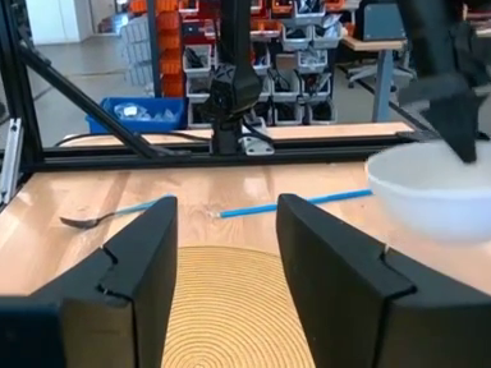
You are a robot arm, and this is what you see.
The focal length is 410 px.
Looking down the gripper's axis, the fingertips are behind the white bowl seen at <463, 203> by 21.9 centimeters.
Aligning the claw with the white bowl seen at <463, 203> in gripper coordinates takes 23.1 centimeters to the right and 12.3 centimeters down.
